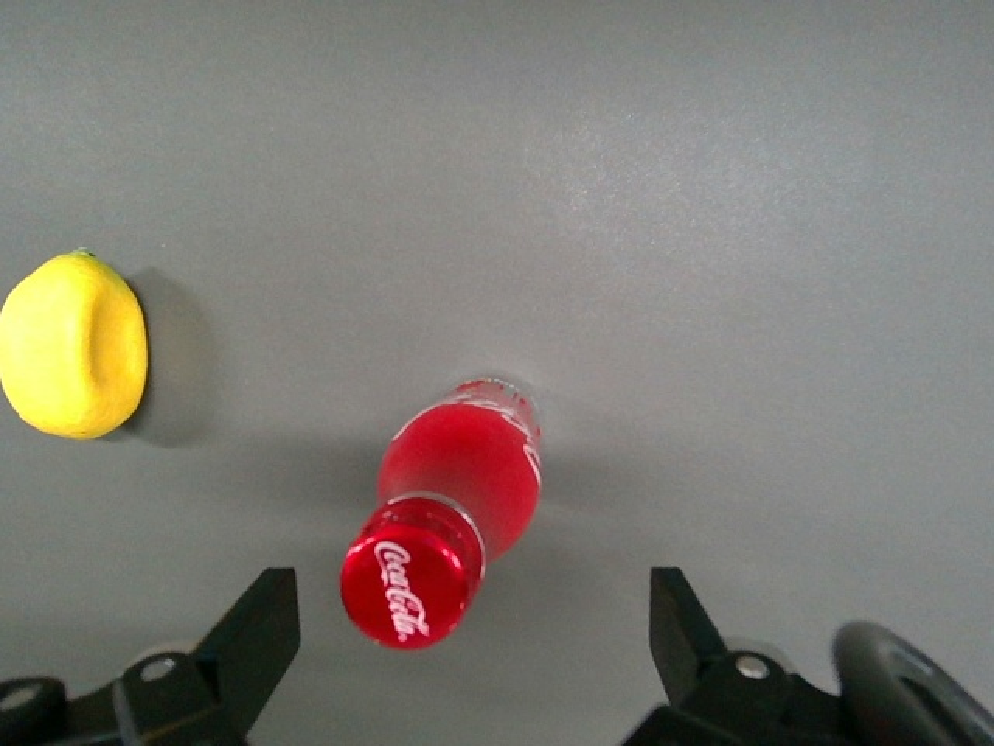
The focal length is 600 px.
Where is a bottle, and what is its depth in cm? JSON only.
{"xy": [460, 473], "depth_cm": 14.1}
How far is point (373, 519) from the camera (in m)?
0.112
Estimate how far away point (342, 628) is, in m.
0.304
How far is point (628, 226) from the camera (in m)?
0.280
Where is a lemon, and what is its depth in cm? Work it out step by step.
Pixel: (73, 345)
Opposite edges: (73, 252), (73, 437)
Span in pixels = 437 - 252 = 185 px
Real span ~ 8.2 cm
Distance = focal length * real span / span in pixels = 600 * 8.2 / 185 = 26.6 cm
